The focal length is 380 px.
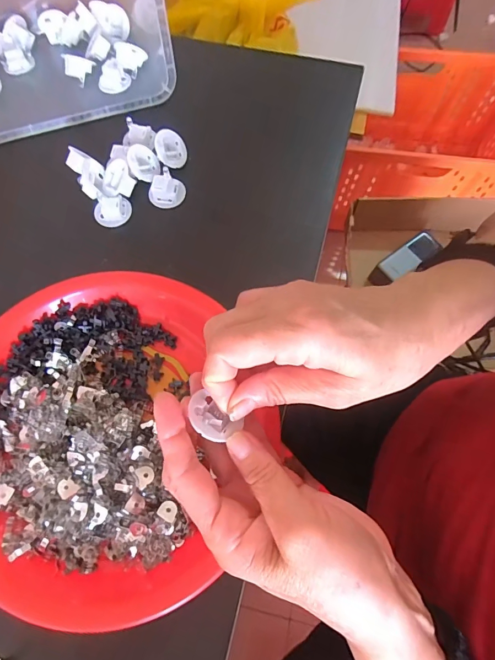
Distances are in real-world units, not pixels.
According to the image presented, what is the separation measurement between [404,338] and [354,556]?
0.338 ft

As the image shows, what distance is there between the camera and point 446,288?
0.725 ft

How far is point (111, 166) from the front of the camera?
0.346 meters

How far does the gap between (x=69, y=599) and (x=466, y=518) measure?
0.867ft

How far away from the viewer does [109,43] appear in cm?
41.1

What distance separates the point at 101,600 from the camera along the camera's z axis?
8.45 inches

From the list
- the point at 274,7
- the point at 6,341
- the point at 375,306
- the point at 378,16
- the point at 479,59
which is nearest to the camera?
the point at 375,306

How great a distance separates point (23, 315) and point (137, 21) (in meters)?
0.350

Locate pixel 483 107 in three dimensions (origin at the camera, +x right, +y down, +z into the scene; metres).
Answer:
(0.708, -0.664, 1.280)

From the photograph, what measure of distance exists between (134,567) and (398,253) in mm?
705

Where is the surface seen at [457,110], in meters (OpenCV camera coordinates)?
(0.639, -0.669, 1.295)

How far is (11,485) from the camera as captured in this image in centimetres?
23.8

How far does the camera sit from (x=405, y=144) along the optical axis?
138.5cm

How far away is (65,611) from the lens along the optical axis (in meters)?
0.209

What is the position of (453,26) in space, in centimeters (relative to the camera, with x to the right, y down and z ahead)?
(78.1, -115.6, 163.4)

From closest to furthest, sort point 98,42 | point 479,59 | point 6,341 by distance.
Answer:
point 6,341 → point 98,42 → point 479,59

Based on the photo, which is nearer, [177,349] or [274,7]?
[177,349]

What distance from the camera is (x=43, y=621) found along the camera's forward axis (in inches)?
8.02

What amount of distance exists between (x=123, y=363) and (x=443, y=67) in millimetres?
1348

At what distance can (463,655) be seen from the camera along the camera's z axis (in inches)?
7.98

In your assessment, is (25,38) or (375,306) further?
(25,38)

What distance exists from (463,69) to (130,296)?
134.4 cm

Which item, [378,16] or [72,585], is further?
[378,16]
